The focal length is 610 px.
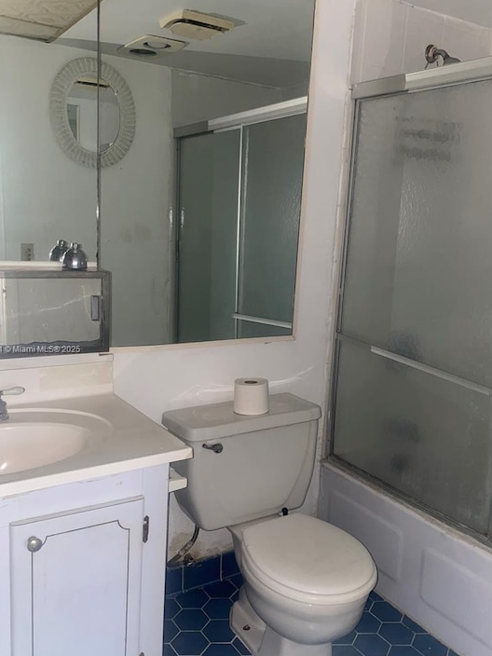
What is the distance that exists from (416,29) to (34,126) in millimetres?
1453

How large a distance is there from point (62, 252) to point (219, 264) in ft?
1.98

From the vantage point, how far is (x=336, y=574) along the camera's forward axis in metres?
1.65

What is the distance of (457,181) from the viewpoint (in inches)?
72.7

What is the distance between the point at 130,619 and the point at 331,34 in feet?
6.37

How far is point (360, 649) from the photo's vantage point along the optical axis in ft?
6.36

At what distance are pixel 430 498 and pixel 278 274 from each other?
3.08 feet

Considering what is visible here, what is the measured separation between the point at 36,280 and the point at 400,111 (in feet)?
4.23

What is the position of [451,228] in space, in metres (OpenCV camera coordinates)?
(0.63, -0.30, 1.87)

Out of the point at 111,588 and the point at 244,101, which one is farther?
the point at 244,101

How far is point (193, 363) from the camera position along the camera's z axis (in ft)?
6.78

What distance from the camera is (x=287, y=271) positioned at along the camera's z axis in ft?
7.36

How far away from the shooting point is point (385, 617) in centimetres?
207

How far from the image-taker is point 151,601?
5.08 feet

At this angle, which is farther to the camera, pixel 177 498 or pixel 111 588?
pixel 177 498

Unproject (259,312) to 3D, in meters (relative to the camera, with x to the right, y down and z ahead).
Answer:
(0.05, -0.06, 2.26)

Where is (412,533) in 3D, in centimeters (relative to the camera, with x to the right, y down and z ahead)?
(55, 68, 200)

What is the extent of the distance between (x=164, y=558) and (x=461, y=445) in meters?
0.96

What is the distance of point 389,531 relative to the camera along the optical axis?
6.87 ft

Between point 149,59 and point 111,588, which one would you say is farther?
point 149,59

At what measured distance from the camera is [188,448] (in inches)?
58.5

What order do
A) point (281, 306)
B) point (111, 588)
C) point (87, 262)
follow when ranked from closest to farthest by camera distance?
1. point (111, 588)
2. point (87, 262)
3. point (281, 306)

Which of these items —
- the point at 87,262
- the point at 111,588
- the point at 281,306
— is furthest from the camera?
the point at 281,306
